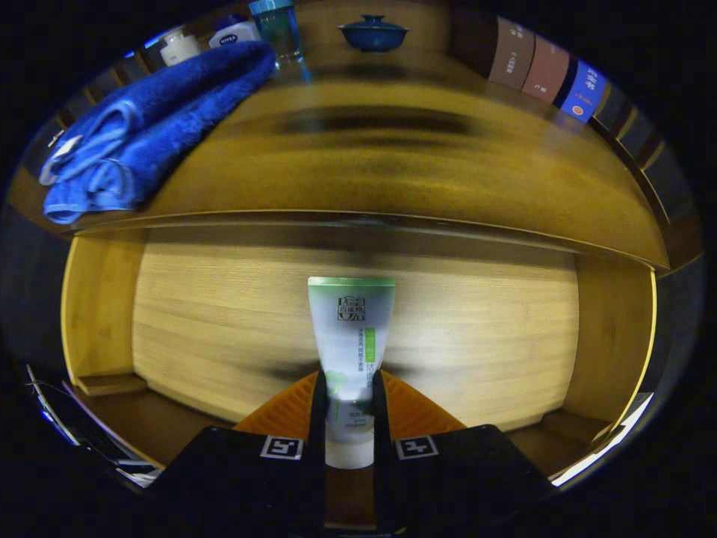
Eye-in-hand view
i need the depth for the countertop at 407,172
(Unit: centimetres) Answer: Roughly 8.4 cm
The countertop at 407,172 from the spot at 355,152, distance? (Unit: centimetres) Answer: Roughly 2.3 cm
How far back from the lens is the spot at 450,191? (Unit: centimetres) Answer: Roughly 8.1 cm
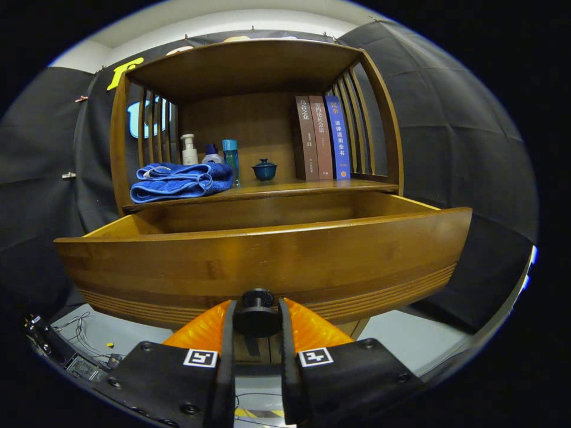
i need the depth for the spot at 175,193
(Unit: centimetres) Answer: Roughly 29.6 cm
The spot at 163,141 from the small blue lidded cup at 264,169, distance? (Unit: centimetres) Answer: Roughly 32.1 cm
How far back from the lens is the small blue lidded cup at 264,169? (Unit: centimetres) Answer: Roughly 51.5 cm
